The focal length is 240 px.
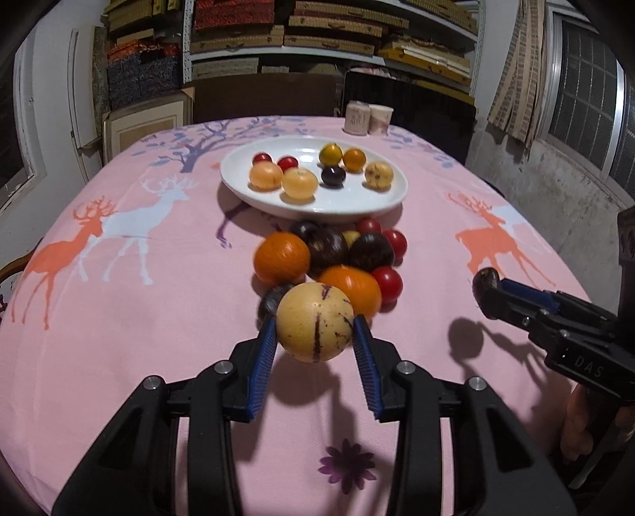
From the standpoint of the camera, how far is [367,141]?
552mm

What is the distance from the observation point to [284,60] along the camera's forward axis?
3.499ft

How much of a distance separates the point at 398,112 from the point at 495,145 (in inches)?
30.08

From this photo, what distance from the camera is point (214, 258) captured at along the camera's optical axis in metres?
0.218

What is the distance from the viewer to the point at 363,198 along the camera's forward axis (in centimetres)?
30.7

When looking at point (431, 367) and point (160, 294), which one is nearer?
point (431, 367)

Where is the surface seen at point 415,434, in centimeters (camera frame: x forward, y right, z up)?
(4.6, 2.6, -4.4)

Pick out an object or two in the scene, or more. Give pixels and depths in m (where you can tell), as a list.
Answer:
- white plate (357, 205)
- dark fruit (486, 289): 0.138 m

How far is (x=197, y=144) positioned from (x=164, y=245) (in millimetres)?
352

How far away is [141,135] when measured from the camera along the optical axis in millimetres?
1025

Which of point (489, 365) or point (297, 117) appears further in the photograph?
point (297, 117)

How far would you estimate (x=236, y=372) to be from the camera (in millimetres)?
73

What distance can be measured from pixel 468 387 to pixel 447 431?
0.102m

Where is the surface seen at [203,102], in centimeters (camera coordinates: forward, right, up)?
(106.7, -62.7, 90.3)

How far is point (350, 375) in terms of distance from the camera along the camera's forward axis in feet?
0.493

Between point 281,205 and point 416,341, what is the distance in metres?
0.169

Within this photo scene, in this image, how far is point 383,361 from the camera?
8.1 centimetres

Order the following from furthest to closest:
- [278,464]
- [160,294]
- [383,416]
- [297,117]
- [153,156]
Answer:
[297,117] → [153,156] → [160,294] → [278,464] → [383,416]
